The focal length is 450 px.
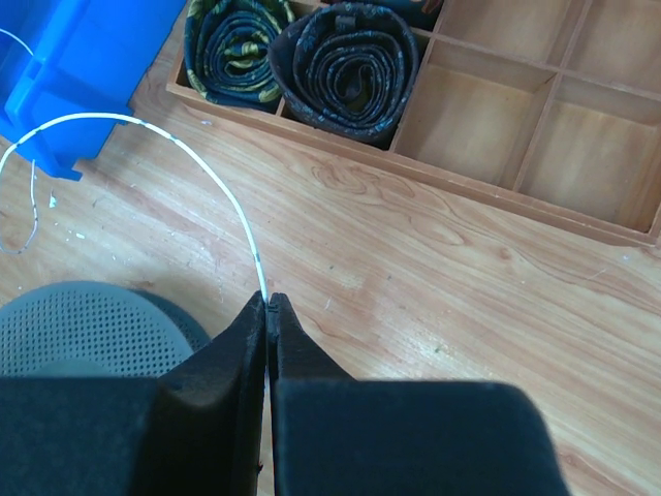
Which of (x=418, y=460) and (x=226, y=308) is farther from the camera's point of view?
(x=226, y=308)

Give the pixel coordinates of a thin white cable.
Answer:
(114,118)

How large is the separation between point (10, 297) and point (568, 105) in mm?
494

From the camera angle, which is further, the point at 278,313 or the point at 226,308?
the point at 226,308

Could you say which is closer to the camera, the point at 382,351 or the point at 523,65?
the point at 523,65

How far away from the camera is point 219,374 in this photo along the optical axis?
0.257 ft

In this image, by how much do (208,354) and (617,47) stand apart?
37.5cm

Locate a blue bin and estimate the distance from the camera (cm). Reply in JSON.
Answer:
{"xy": [62, 53], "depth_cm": 26.8}

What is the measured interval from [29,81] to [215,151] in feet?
0.466

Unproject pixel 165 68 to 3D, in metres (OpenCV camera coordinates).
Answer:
(-0.142, -0.154, 0.367)

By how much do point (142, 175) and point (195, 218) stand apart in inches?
2.45

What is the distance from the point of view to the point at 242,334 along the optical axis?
0.338 feet

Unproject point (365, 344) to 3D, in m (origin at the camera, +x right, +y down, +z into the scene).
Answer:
(0.026, 0.077, 0.359)

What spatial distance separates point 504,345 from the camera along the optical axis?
13.79 inches

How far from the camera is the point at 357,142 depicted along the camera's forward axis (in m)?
0.306

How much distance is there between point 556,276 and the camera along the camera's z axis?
0.346 m

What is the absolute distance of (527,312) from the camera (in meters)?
0.348

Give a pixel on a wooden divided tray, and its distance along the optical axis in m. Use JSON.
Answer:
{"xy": [516, 197], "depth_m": 0.300}

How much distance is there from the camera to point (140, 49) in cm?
34.3

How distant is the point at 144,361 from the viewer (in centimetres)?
29.2
